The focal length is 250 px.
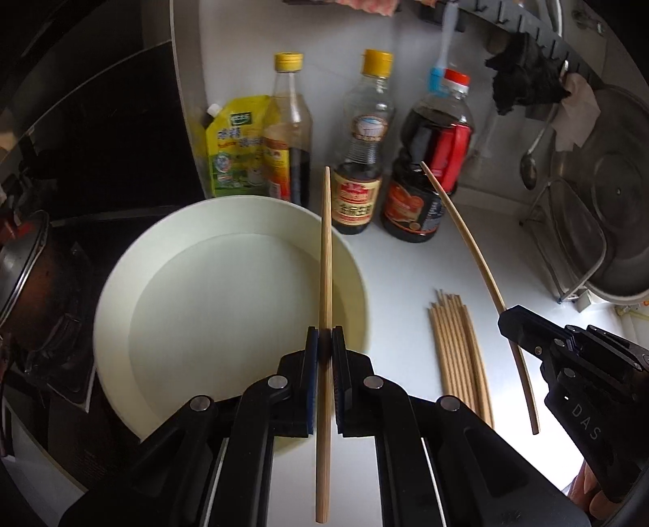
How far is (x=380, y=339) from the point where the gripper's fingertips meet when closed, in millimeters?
166

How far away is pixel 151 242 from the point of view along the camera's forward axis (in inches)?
10.03

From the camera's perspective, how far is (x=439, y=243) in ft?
1.232

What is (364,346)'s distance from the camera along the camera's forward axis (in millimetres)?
189

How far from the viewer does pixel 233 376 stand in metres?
0.215

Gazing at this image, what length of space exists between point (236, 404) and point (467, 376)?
0.281m

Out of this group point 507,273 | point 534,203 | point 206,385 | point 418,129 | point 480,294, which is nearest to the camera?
point 206,385

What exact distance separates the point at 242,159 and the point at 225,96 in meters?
0.118

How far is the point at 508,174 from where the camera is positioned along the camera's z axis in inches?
15.10

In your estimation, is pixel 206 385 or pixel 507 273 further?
pixel 507 273

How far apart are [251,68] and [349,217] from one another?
0.281 metres

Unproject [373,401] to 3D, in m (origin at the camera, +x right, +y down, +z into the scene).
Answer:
(0.015, 0.040, 0.069)

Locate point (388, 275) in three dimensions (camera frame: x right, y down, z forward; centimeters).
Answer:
(8.8, 0.7, 33.2)

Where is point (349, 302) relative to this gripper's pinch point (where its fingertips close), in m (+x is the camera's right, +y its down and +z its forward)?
(0.026, -0.002, 0.128)

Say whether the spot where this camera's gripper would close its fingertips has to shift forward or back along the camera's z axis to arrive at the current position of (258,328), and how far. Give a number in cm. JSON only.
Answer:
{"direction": "forward", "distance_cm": 11.8}

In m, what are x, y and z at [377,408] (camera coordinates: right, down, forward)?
(0.016, 0.042, 0.066)

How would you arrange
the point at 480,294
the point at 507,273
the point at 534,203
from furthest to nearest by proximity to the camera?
the point at 534,203 > the point at 507,273 > the point at 480,294

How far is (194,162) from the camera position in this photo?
0.318 m

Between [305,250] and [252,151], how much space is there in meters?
0.201

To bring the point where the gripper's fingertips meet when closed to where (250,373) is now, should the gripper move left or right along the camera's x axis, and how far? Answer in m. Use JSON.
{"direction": "left", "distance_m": 0.071}

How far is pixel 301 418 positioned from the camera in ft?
0.207

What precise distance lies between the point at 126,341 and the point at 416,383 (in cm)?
34.1

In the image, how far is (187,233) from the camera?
0.291m

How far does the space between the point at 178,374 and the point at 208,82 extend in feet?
1.356

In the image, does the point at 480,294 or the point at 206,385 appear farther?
the point at 480,294

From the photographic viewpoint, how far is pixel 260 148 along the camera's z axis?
1.185ft

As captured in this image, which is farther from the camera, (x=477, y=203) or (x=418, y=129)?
(x=477, y=203)
